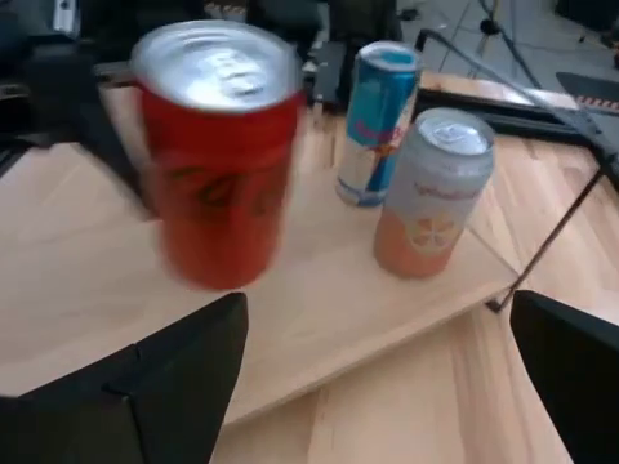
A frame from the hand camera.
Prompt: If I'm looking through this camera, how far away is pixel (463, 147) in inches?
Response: Approximately 10.4 in.

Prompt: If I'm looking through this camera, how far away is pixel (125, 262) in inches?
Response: Approximately 13.1 in.

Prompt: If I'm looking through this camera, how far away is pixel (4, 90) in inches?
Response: Approximately 8.1 in.

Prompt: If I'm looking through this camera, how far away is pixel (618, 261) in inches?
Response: Approximately 17.3 in.

